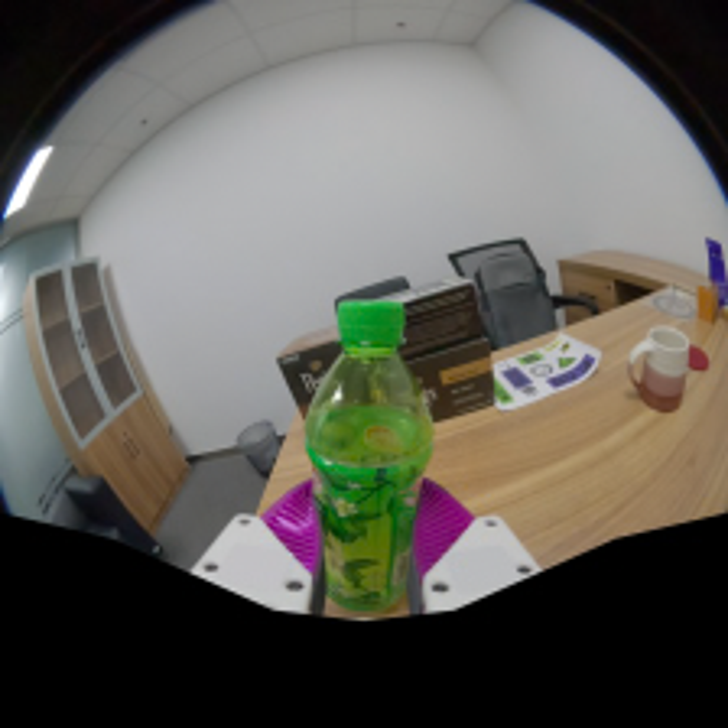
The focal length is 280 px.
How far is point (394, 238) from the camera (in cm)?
142.9
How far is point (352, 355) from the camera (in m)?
0.097
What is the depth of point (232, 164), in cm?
124.3
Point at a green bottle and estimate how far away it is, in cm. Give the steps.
Location: (368, 424)
Opposite edges: (310, 455), (427, 455)
Apparent size = 427 - 310 = 117 px
Real size: about 4.0 cm
Distance = focal length * real size / apparent size = 280 * 4.0 / 117 = 9.6 cm
